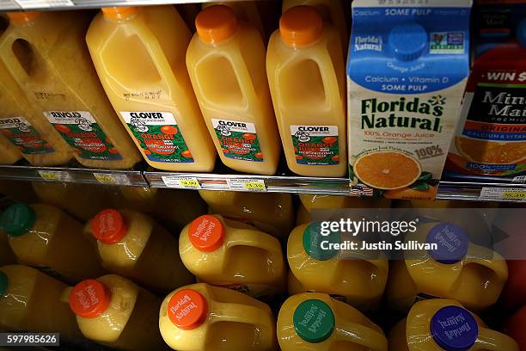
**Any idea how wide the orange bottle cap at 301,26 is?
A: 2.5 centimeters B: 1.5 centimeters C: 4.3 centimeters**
C: 4.3 centimeters

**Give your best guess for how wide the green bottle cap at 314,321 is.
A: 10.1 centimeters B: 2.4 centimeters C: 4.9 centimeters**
C: 4.9 centimeters

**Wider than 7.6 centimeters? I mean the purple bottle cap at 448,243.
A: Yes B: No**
B: No

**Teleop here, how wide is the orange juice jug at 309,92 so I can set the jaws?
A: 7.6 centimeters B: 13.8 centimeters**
A: 7.6 centimeters

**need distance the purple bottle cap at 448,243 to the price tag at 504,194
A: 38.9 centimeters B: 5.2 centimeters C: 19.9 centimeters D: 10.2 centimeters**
D: 10.2 centimeters

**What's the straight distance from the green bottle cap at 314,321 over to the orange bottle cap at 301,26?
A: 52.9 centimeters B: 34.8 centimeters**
B: 34.8 centimeters

